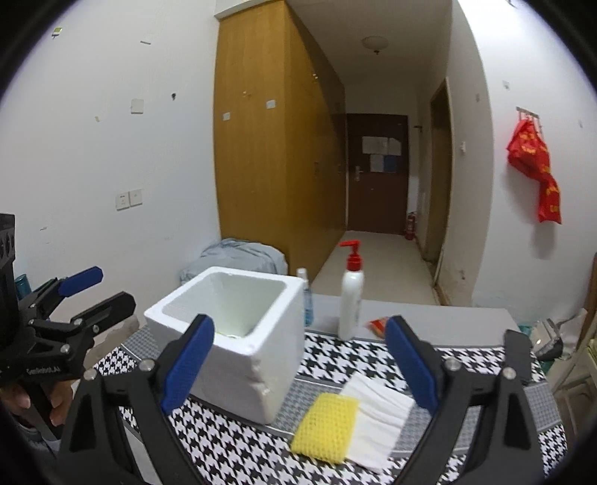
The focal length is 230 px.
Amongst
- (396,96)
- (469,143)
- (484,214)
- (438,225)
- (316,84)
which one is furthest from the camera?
(396,96)

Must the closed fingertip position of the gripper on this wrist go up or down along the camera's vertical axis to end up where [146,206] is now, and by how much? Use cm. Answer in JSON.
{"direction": "up", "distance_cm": 29.9}

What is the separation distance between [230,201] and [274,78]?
3.092ft

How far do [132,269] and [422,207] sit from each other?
10.829 feet

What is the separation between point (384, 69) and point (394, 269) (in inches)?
106.96

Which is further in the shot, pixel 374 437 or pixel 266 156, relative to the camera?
pixel 266 156

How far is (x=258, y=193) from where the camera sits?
150.3 cm

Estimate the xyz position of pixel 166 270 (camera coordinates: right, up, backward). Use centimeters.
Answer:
(-82.2, -10.3, -124.7)

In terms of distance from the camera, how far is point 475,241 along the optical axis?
3.703ft

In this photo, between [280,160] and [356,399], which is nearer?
[356,399]

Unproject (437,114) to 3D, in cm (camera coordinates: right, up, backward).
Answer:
(157.4, 158.5, -189.1)

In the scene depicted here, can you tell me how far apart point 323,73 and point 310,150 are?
1.122 meters

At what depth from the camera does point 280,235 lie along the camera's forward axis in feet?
5.120

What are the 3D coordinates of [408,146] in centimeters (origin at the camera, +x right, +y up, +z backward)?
(176.4, 173.2, -309.3)

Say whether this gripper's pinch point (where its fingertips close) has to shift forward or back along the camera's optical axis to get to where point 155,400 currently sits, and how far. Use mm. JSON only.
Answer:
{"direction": "back", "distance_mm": 79}

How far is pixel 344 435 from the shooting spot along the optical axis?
222mm

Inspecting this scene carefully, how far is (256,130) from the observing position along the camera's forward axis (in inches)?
52.97

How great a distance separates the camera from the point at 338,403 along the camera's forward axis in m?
0.275

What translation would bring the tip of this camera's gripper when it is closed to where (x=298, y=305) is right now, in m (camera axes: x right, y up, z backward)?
(-0.002, -0.039, -0.195)

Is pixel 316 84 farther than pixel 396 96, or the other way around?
pixel 396 96

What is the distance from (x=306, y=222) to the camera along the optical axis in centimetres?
189.7

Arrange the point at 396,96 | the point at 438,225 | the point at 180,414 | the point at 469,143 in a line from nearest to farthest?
1. the point at 180,414
2. the point at 469,143
3. the point at 438,225
4. the point at 396,96

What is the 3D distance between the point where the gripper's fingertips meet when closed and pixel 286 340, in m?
0.173

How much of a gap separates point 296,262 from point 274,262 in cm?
30.4

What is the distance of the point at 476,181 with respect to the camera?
109.4 cm

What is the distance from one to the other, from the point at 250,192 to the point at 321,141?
1047 millimetres

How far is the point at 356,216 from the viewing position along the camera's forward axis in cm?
381.8
